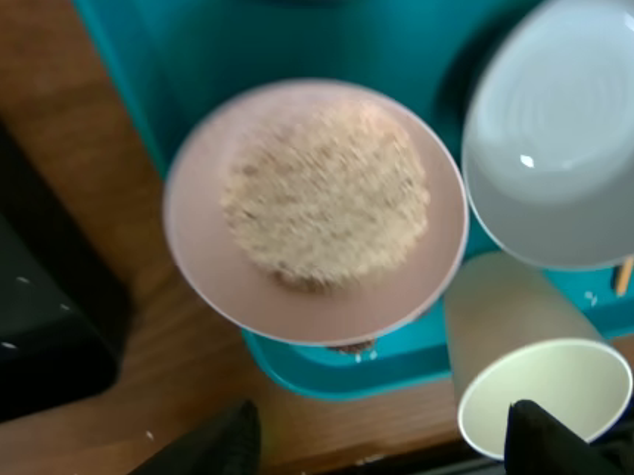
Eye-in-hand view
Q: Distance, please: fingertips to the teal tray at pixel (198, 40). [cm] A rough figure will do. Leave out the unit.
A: 17
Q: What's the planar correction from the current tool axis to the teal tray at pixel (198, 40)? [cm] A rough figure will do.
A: left by 8 / up by 6
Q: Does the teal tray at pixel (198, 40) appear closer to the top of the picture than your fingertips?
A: yes
